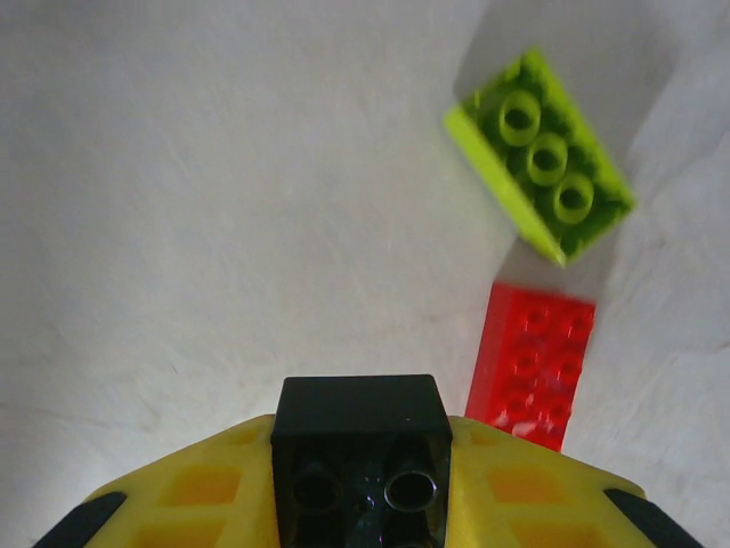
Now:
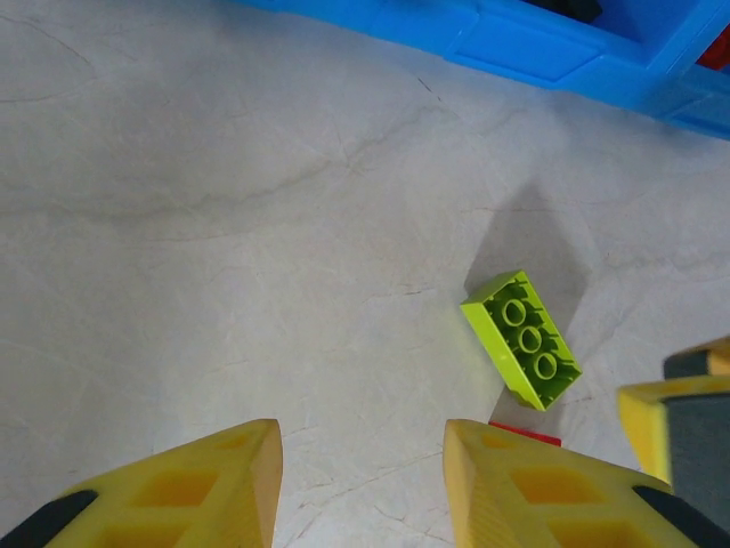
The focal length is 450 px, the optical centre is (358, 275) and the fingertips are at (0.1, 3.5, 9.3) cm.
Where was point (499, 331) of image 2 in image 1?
[494, 155]
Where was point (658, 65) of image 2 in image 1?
out of view
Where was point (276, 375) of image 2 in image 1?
[185, 234]
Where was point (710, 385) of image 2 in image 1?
out of view
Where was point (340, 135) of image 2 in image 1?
out of view
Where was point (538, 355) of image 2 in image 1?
[561, 187]
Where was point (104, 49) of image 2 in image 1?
out of view
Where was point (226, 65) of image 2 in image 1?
out of view
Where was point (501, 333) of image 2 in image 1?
[499, 157]
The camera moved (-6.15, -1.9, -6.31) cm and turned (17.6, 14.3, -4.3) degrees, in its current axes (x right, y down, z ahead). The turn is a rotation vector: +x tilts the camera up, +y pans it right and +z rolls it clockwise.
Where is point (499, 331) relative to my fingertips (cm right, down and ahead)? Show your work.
Match in image 1: (494, 155)
Lens distortion: small
Corrected for the turn = (494, 155) rotated by (-17.6, -14.3, 4.3) degrees = (378, 304)
Shift in x = 378 - 499 = -121 px
Pixels from centre = 378 - 358 = 20 px
Depth = (focal length * move right - pixels from centre * move ahead) / shift = (450 * (-6.15) - 20 * (-6.31)) / (-121) = (-2767.5 - (-126.2)) / (-121) = -2641.3 / (-121) = 21.8 cm
Right of the camera = (x - centre x) * depth / focal length = (499 - 358) * 21.8 / 450 = 6.8 cm
Down from the camera = (y - centre y) * depth / focal length = (331 - 275) * 21.8 / 450 = 2.7 cm
From the fingertips = (right, down, depth) - fingertips = (6.8, 2.7, 21.8) - (0.1, 3.5, 9.3) = (6.7, -0.8, 12.5) cm
Would the fingertips close on that exact spot? no
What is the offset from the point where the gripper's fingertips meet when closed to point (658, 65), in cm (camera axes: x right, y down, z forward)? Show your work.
Match in image 1: out of view, so can't triangulate
Depth by eye ≈ 22.5 cm
Right of the camera ≈ 15.3 cm
Down from the camera ≈ -10.6 cm
From the fingertips = (right, down, depth) - fingertips = (15.3, -10.6, 22.5) - (0.1, 3.5, 9.3) = (15.2, -14.1, 13.2) cm
Would the fingertips close on that exact spot? no
